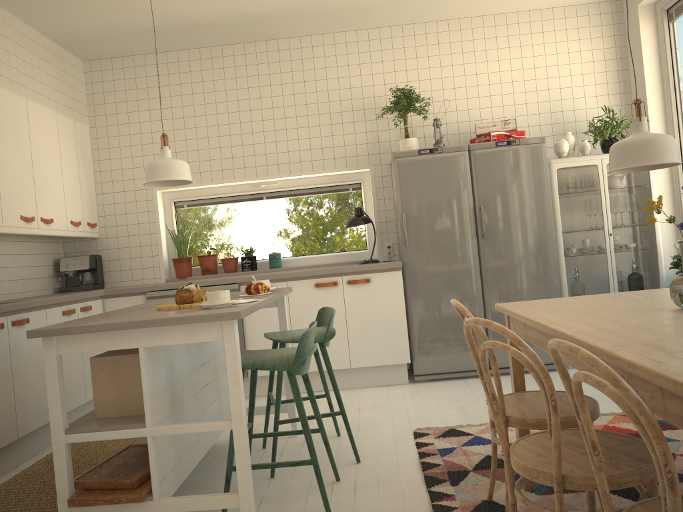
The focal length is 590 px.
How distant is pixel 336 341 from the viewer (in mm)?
4441

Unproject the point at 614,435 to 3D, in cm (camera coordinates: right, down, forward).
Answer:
(81, 55, 176)

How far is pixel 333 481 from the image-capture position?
2.71 metres

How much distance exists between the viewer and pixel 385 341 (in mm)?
4422

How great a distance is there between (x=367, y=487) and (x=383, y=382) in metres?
1.89

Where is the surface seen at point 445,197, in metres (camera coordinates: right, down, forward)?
(0.78, -0.41, 4.44)

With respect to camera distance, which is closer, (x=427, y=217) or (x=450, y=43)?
(x=427, y=217)

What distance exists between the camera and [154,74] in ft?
16.6

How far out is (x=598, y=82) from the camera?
4.90 metres

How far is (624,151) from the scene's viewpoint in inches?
77.5

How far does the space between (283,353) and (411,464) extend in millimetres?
930

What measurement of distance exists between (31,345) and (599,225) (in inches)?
156

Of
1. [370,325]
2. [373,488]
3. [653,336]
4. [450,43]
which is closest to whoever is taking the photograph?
[653,336]

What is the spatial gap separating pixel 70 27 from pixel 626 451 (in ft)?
14.8

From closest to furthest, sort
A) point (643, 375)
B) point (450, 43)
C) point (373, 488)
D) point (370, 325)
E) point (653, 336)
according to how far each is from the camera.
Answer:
point (643, 375)
point (653, 336)
point (373, 488)
point (370, 325)
point (450, 43)

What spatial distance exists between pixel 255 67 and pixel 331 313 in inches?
110

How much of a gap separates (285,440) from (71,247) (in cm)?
287

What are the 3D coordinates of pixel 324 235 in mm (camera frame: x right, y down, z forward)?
(-149, -146, 5180)

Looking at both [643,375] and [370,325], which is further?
[370,325]

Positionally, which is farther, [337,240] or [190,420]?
[337,240]

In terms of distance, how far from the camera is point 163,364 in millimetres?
2386

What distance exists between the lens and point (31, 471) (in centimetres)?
323

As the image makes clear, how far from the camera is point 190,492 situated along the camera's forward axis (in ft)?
8.99
